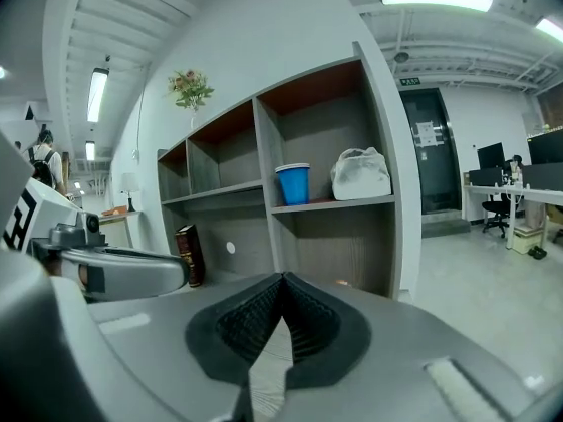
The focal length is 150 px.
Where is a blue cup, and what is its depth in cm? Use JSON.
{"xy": [294, 175], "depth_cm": 29.9}
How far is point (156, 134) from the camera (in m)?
0.897
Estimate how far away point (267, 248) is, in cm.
50.7
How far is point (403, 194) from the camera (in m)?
0.310
